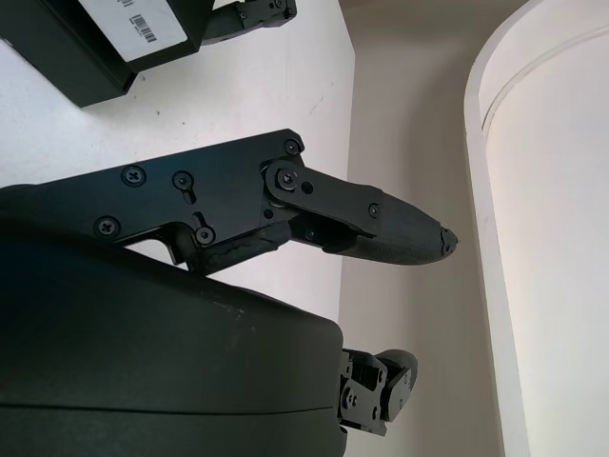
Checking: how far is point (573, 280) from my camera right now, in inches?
26.1 inches.
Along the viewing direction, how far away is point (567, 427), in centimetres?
58.7 centimetres.
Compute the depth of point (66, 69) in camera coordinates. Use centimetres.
20.1 centimetres.
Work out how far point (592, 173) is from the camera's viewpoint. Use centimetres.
72.4 centimetres.
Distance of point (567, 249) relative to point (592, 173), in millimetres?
170 millimetres.
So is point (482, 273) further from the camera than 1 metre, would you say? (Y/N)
N.
